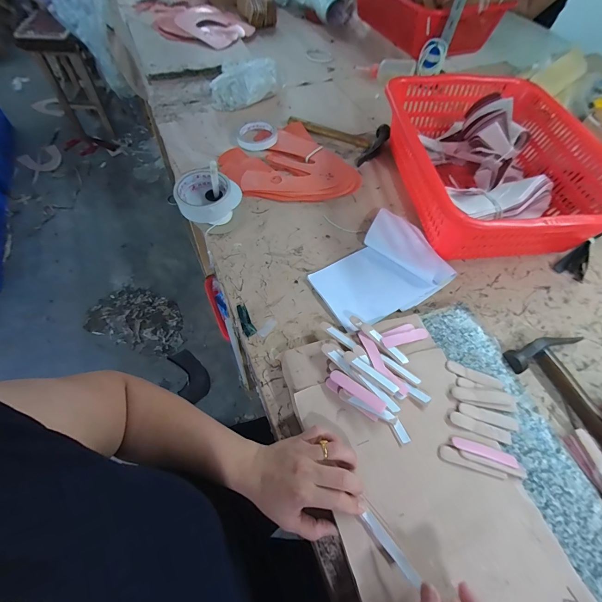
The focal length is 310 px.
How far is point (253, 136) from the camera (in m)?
0.685
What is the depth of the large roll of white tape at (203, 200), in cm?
51.3
